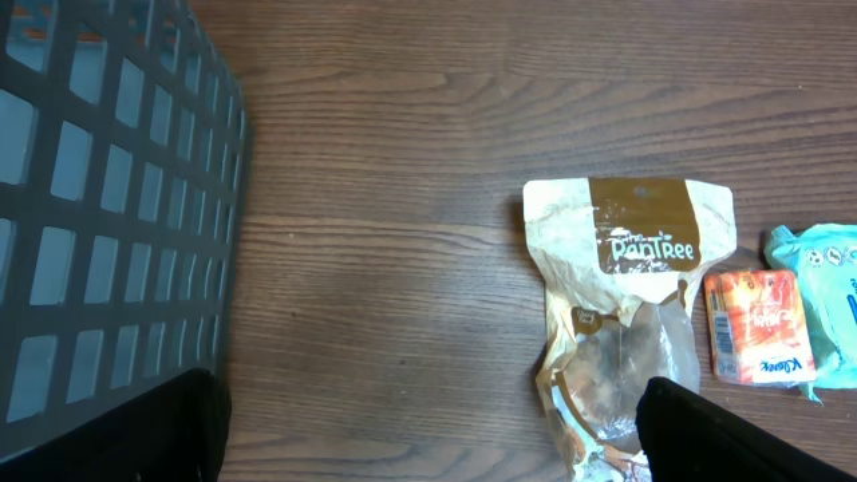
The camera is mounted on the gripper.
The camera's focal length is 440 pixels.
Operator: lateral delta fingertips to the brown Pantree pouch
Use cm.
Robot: Roughly 13 cm to the right.
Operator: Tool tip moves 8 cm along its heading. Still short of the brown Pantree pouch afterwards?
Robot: yes
